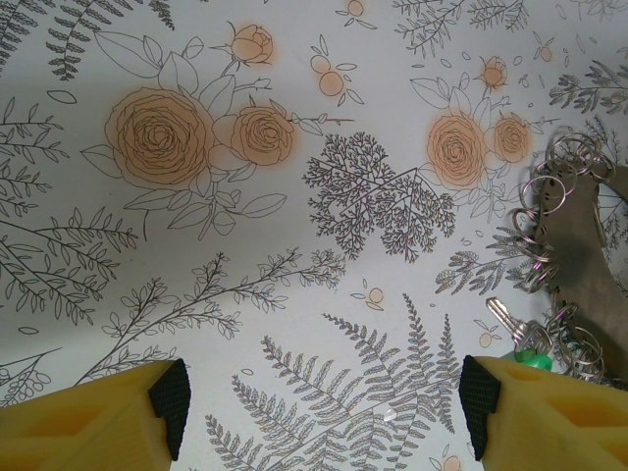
Operator: depth check: pixel (x=515, y=338) beyond pixel (x=596, y=136)?
Robot: no
Operator: Between pixel (x=281, y=394) and pixel (x=69, y=66), what's the distance? Answer in inches.
Robot: 6.0 inches
Operator: the camera and pixel (x=424, y=36) less than 20 inches apart?
Robot: yes
Operator: I'd like the distance from the camera to pixel (x=407, y=321). Answer in inches.
Robot: 7.4 inches
Operator: Estimate depth: pixel (x=281, y=394). Answer in inches.
Robot: 6.4 inches
Operator: Give me the depth of pixel (x=74, y=181). Answer in inches.
Robot: 5.5 inches
Operator: What's the depth to pixel (x=69, y=66)? Answer in inches.
Robot: 5.5 inches
Operator: Checking: how far is pixel (x=74, y=181) from pixel (x=596, y=136)? Answer in inches.
Robot: 11.7 inches
